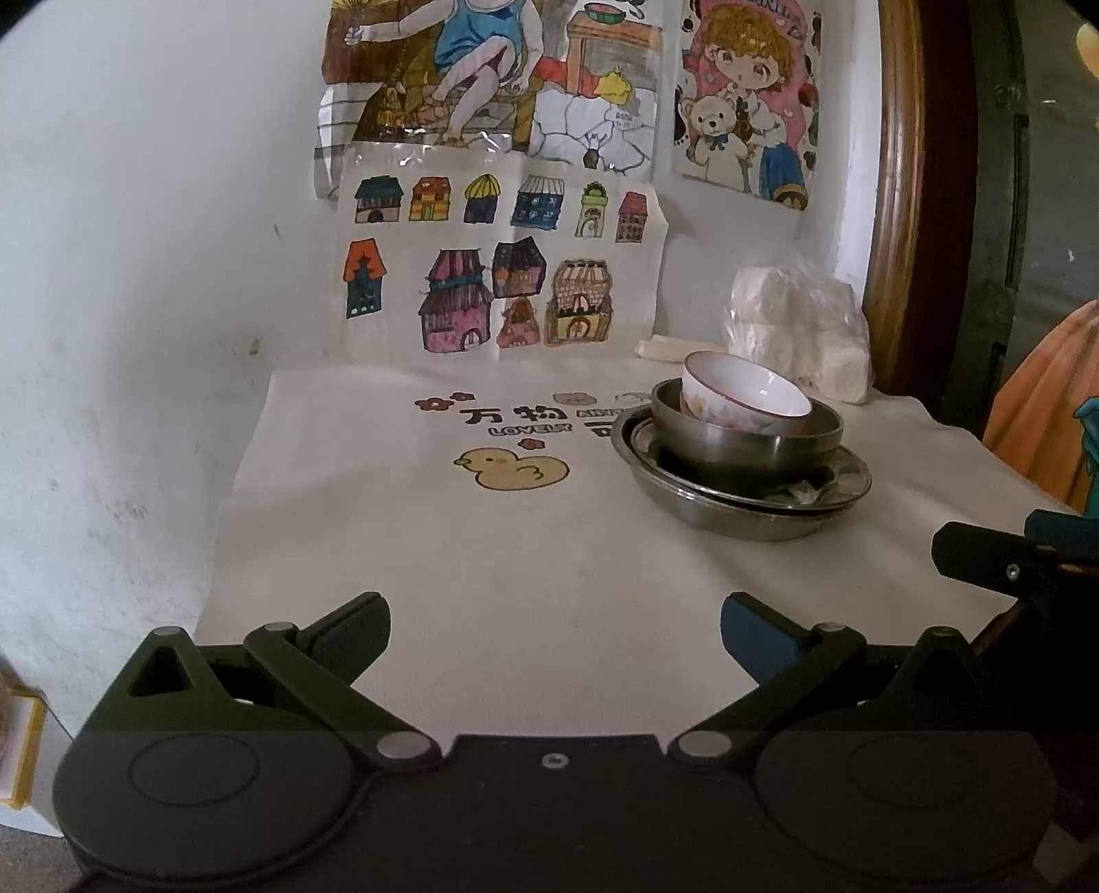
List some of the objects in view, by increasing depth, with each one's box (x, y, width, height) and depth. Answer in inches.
stainless steel bowl: [612, 406, 236, 135]; 10.6 in
stainless steel bowl: [650, 378, 193, 104]; 10.9 in
stainless steel bowl: [628, 419, 244, 94]; 11.1 in
white bowl: [682, 351, 131, 85]; 12.6 in
colorful poster: [317, 0, 346, 195]; 17.3 in
colorful poster: [331, 144, 337, 221]; 19.2 in
colorful poster: [673, 0, 149, 210]; 20.3 in

